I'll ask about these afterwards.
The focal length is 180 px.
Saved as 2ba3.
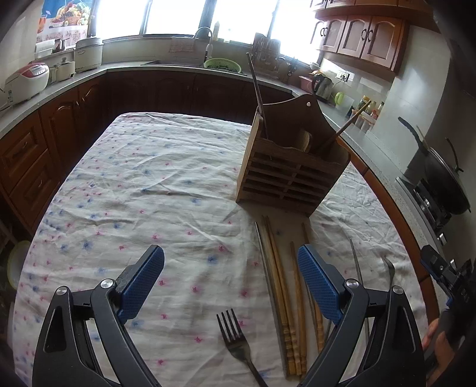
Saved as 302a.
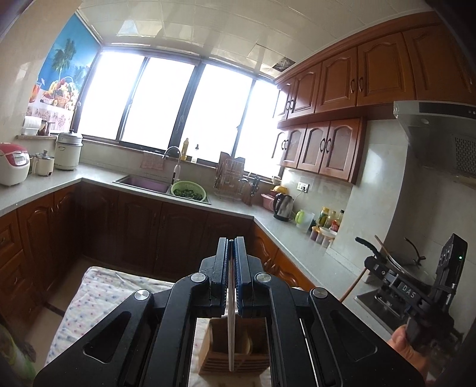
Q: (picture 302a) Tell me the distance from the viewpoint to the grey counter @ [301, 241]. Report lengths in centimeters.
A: 112.0 centimeters from the camera.
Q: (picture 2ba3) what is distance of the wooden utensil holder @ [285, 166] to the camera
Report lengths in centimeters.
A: The wooden utensil holder @ [285, 166] sits about 24.3 centimeters away.
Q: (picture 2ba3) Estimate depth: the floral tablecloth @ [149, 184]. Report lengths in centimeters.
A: That's 27.8 centimeters.
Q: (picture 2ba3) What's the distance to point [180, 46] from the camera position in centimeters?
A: It's 125.5 centimeters away.
